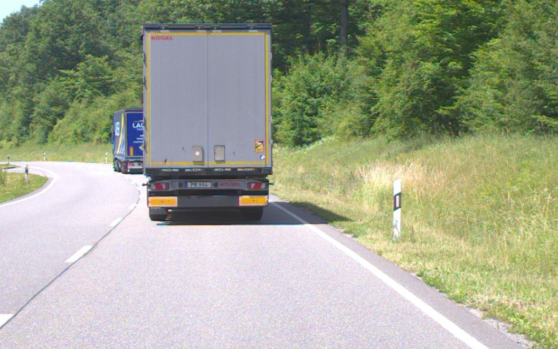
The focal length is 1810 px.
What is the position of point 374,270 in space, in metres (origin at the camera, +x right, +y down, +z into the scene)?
(1.19, 1.18, 22.56)

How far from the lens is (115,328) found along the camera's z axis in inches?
598

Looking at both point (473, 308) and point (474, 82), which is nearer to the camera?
point (473, 308)

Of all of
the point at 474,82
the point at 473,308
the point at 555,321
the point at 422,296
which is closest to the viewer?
the point at 555,321

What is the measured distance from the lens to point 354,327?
1545 cm

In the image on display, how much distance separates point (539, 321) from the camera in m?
15.8

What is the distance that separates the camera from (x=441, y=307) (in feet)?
57.2

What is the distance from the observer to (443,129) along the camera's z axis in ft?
238

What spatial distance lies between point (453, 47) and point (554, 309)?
48.9 metres

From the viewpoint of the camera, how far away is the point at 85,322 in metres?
15.7

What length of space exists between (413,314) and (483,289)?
2.73 m

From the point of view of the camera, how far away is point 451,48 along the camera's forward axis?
6496 cm

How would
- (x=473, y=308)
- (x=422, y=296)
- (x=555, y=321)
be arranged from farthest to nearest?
(x=422, y=296) → (x=473, y=308) → (x=555, y=321)

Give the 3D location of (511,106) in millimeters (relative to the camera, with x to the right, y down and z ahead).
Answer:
(7082, -2069, 55272)

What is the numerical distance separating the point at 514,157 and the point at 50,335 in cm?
3316

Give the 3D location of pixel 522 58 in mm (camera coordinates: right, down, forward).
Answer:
(7356, -3468, 54668)

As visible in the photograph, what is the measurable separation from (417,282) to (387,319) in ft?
13.6

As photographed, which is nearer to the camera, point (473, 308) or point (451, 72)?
point (473, 308)

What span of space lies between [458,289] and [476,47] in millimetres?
45453

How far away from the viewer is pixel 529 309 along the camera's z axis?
1723 centimetres

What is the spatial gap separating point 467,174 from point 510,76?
10165 mm

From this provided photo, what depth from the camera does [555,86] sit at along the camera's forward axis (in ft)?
158

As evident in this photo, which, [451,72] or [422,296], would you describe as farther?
[451,72]
